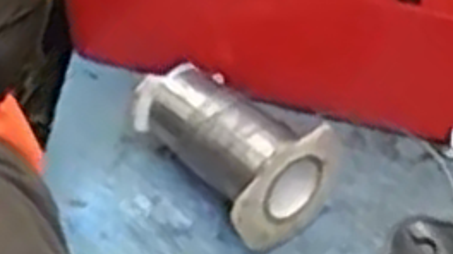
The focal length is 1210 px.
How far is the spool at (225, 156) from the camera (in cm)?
40.1
